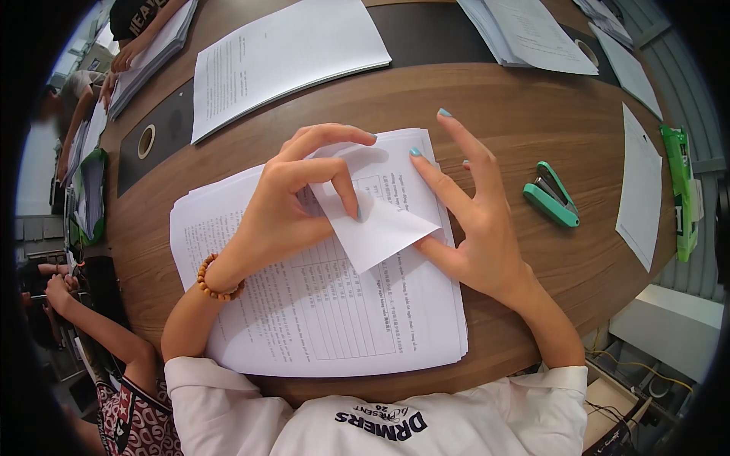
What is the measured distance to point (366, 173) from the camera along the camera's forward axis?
0.625 ft

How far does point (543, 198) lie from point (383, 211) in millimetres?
190

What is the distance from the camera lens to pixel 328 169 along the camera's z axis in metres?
0.14

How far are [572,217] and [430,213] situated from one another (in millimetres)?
196

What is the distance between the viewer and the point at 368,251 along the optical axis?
0.553 ft

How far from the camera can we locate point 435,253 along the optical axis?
17.7cm

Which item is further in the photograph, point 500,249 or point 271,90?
point 271,90

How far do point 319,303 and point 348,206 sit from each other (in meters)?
0.09

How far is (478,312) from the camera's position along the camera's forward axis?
24.3 cm

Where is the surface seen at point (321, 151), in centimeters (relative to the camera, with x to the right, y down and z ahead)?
(-4.7, -7.0, 19.7)

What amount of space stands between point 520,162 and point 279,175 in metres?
0.26

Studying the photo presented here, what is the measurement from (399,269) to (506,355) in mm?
209

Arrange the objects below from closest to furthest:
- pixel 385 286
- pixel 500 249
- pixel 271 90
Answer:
pixel 500 249 < pixel 385 286 < pixel 271 90

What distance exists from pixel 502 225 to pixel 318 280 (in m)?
0.16

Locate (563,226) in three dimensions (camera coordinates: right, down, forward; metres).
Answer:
(0.242, -0.006, 0.230)

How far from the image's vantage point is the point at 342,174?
0.15 m

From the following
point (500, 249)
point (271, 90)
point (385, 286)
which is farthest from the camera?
point (271, 90)

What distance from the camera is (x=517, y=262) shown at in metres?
0.17

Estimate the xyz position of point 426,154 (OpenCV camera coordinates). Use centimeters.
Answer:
(4.5, -6.7, 19.4)

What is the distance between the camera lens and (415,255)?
0.19 meters

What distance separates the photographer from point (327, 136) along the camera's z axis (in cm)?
16.2

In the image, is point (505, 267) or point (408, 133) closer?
point (505, 267)

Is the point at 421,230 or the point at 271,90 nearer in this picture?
the point at 421,230
